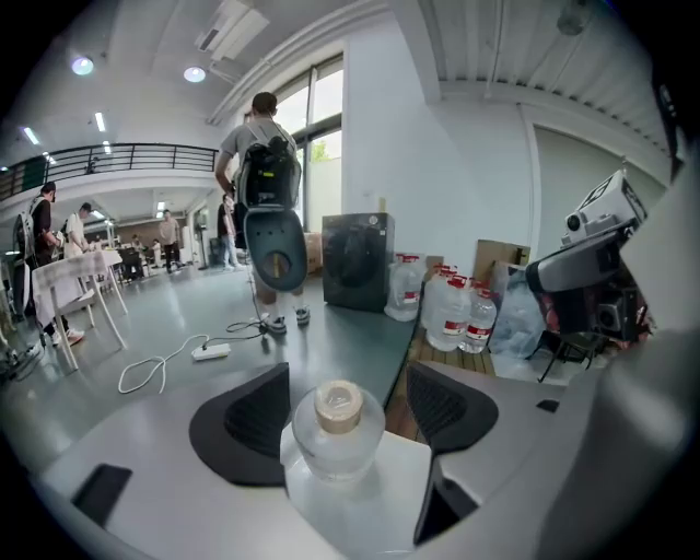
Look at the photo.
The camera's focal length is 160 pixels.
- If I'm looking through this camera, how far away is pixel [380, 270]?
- The camera is 135.6 cm from pixel [380, 270].
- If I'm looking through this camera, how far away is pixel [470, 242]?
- The camera is 153.1 cm from pixel [470, 242].
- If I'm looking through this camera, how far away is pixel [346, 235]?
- The camera is 136.8 cm from pixel [346, 235].
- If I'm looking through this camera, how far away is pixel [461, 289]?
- The camera is 96.0 cm from pixel [461, 289].
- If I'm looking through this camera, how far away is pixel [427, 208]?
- The camera is 168.8 cm from pixel [427, 208].
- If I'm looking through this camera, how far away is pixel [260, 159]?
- The camera is 68.4 cm from pixel [260, 159].
